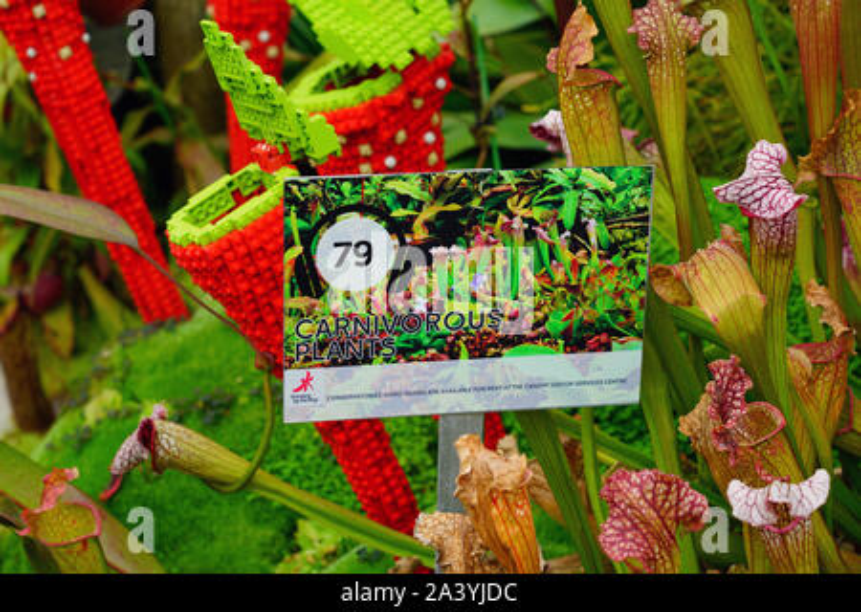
Tell me the distance from the camera to the photo on sign.
1. 799 millimetres
2. 341 millimetres
3. 522 millimetres
1

dist the curved green stem near x=261, y=446 to the photo on sign near x=463, y=289?
1. 116 millimetres
2. 244 millimetres
3. 168 millimetres
4. 354 millimetres
3

what is distance of pixel x=555, y=291 to the camera
1. 807 millimetres
2. 178 millimetres
3. 294 millimetres
4. 487 millimetres
1

How far back from the lens is the curved green stem near x=261, y=446?
1. 860 millimetres
2. 456 millimetres
1

